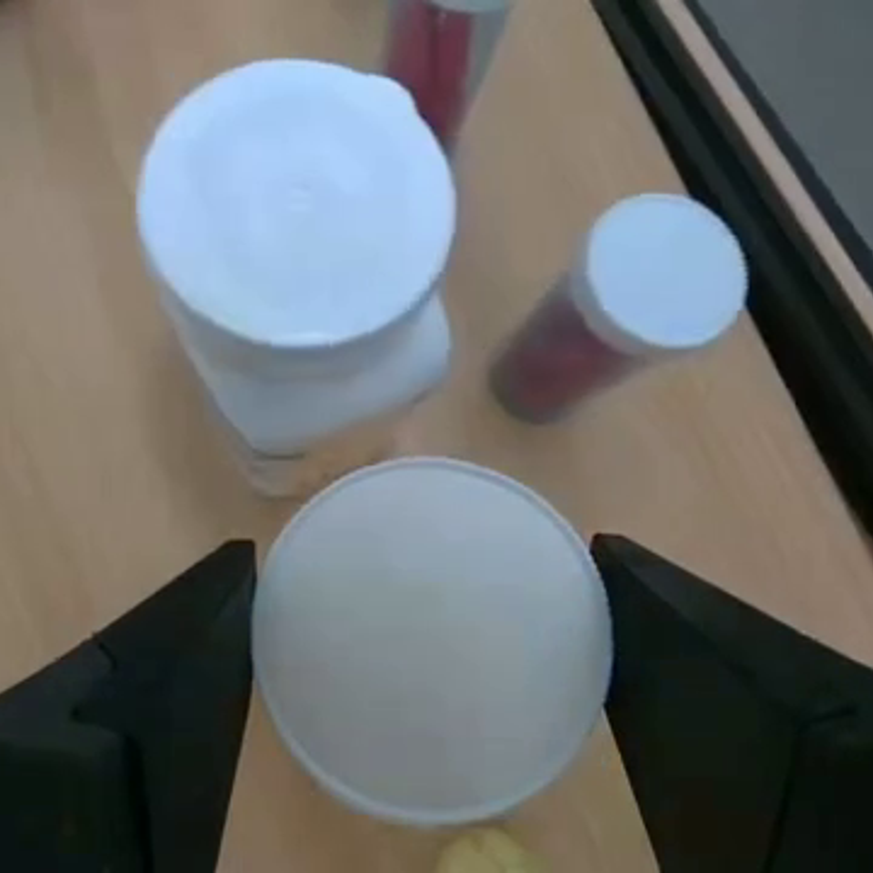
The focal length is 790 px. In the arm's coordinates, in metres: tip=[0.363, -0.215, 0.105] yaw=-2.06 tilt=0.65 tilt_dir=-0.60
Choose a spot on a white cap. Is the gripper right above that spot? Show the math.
White cap: at (294, 197)
Going straight down, the gripper lands at: (418, 577)
Offset right in the image ≈ -0.018 m
Offset up in the image ≈ 0.042 m
Image right, in the arm's axes = (cos(yaw), sin(yaw)) = (cos(-2.06), sin(-2.06)) = (-0.470, -0.883)
Image up, in the arm's axes = (-sin(yaw), cos(yaw)) = (0.883, -0.470)
Move = offset right × image right + offset up × image up = -0.018 × (-0.470, -0.883) + 0.042 × (0.883, -0.470) = (0.046, -0.004) m
Goal = tip + move = (0.363, -0.215) + (0.046, -0.004) = (0.409, -0.219) m
Length of the move = √(0.046² + (-0.004)²) = 0.046 m
Lined up (within 0.02 m)? 0.046 ≥ 0.02, so no
